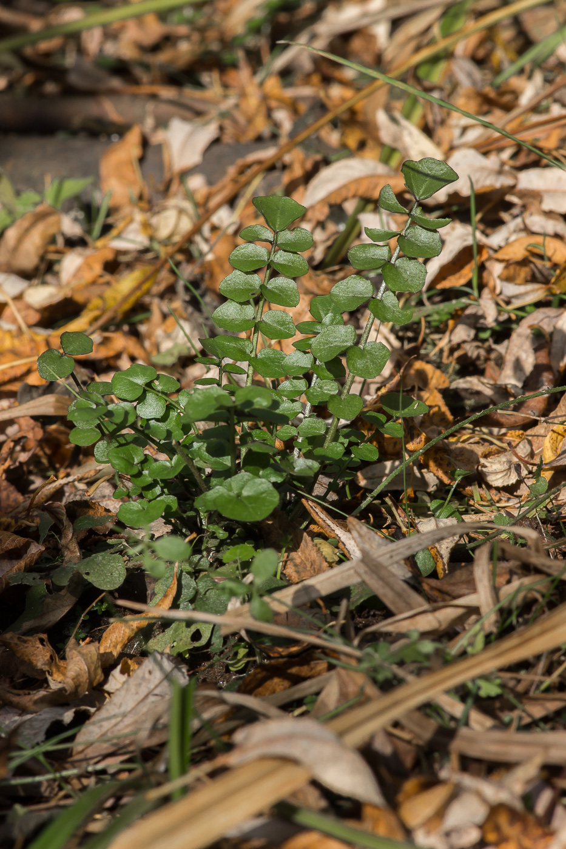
Tell me the distance from the viewpoint to the rounded green leaflet at 245,498. (in cm)
Answer: 25.1 cm.
Actual length of the rounded green leaflet at 245,498, please. (in cm)
Answer: It's 2.4 cm long.
what depth is the green plant at 273,407 at
(in cm)
Answer: Looks like 25.7 cm.
Which is closest to the camera between the green stem at 364,338 and the curled dry leaf at 309,755?
Answer: It looks like the curled dry leaf is nearer.
i wonder if the heart-shaped leaf at 426,176 is wider than 3 cm
Yes or no?
Answer: No.
